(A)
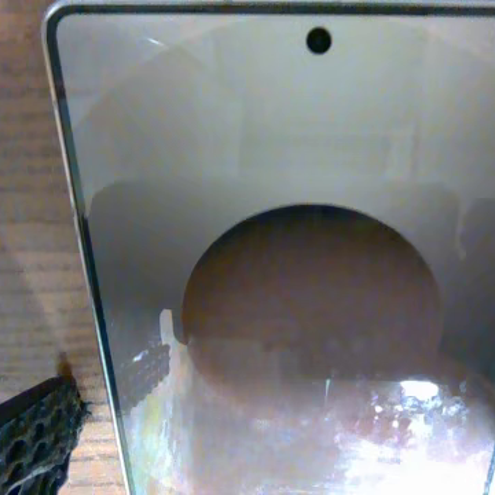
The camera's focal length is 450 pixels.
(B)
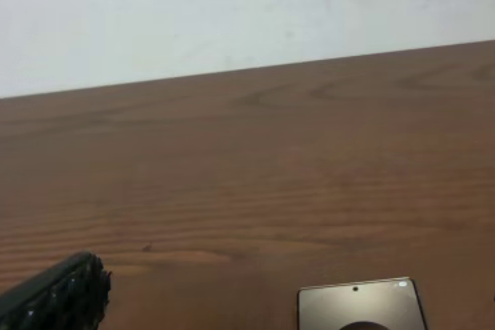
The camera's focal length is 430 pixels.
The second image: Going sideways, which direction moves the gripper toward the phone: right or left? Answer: right
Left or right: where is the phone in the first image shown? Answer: right
